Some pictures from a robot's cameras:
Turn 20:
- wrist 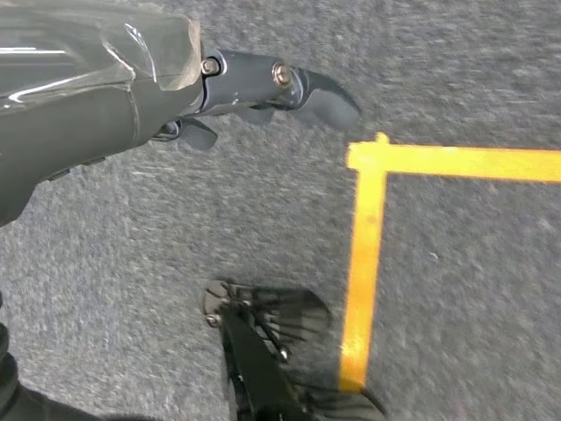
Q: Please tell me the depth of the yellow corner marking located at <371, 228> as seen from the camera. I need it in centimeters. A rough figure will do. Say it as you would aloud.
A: Thirty-seven centimetres.
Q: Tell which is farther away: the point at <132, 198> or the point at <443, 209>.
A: The point at <132, 198>.
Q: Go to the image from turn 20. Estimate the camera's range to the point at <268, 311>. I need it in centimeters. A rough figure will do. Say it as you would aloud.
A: Forty centimetres.
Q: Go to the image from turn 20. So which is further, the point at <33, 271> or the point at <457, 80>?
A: The point at <33, 271>.
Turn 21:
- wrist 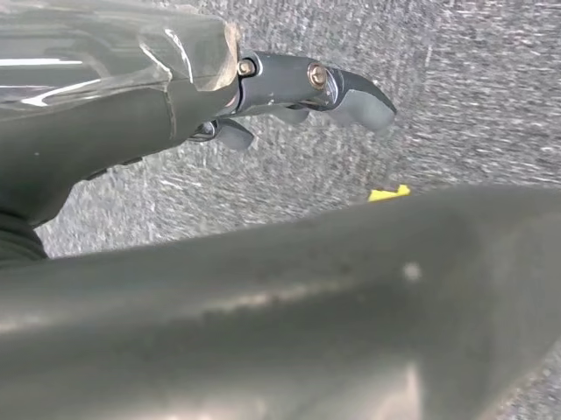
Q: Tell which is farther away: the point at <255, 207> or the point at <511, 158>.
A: The point at <255, 207>.
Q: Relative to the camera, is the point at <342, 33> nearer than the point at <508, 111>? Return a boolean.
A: False
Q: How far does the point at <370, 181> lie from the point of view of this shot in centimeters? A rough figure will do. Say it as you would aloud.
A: Thirty-seven centimetres.
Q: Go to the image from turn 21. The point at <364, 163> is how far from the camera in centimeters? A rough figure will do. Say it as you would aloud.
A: Thirty-seven centimetres.
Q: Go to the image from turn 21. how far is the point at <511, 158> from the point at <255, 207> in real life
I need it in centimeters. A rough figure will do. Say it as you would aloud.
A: Twenty-five centimetres.
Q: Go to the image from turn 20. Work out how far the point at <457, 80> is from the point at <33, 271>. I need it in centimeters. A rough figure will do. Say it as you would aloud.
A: Fifty-six centimetres.
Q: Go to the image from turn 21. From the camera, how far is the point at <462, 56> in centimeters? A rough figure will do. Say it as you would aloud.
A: Thirty-two centimetres.
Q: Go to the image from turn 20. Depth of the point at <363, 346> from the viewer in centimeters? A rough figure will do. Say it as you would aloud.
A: Thirty-eight centimetres.
